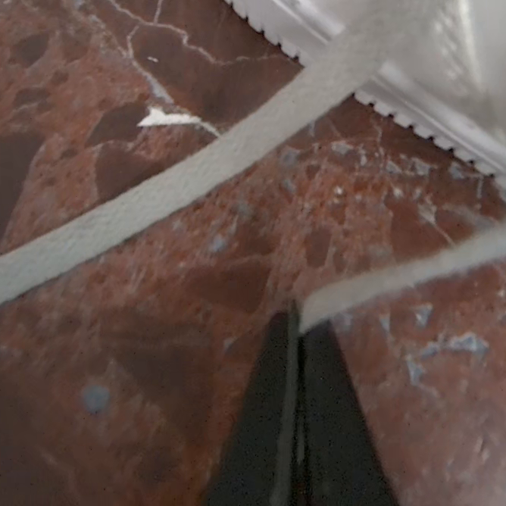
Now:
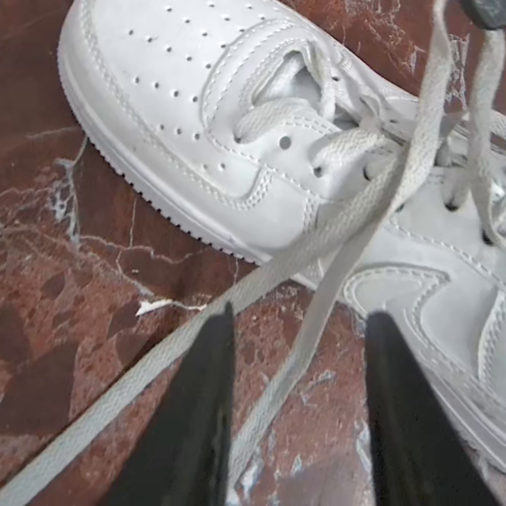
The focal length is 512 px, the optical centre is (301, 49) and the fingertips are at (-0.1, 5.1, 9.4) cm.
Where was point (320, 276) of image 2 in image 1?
[472, 71]
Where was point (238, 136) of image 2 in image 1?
out of view
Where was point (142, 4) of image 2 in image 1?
out of view
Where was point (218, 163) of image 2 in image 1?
out of view
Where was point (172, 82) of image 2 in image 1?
out of view
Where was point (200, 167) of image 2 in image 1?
out of view
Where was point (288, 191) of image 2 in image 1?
out of view
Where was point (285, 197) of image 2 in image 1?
out of view
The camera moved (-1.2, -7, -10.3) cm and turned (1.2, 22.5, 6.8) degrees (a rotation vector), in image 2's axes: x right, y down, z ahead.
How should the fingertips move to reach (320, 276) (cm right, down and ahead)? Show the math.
In image 1: (472, 71)
Lens distortion: small
Corrected for the turn = (472, 71) rotated by (-1.2, -22.5, -6.8) degrees = (267, 73)
Parallax in y = 73 - 276 = -203 px
Pixels from centre = 73 - 49 = 24 px
Depth = (focal length × move down - pixels from centre × move ahead) / parallax = (512 × (-7) - 24 × (-10.3)) / (-203) = (-3584 - (-247.2)) / (-203) = -3336.8 / (-203) = 16.4 cm
Right of the camera ≈ 0.6 cm
Down from the camera ≈ 6.8 cm
From the fingertips = (right, down, depth) - fingertips = (0.6, 6.8, 16.4) - (-0.1, 5.1, 9.4) = (0.7, 1.7, 7.0) cm
Would closing now pinch that exact spot? no
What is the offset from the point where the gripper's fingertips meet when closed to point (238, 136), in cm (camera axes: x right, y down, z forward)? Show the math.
In image 1: out of view, so can't triangulate
Estimated depth ≈ 16.1 cm
Right of the camera = (x - centre x) × depth / focal length = (238 - 301) × 16.1 / 512 = -2.0 cm
Down from the camera = (y - centre y) × depth / focal length = (136 - 49) × 16.1 / 512 = 2.7 cm
From the fingertips = (right, down, depth) - fingertips = (-2.0, 2.7, 16.1) - (-0.1, 5.1, 9.4) = (-1.9, -2.4, 6.7) cm
Would closing now pinch that exact spot? no
